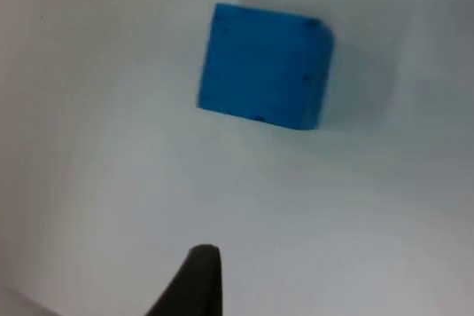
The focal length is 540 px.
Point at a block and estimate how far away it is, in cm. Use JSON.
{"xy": [264, 67], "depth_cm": 24.3}
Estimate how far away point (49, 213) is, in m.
0.323
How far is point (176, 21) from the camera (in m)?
0.302
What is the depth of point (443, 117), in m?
0.265
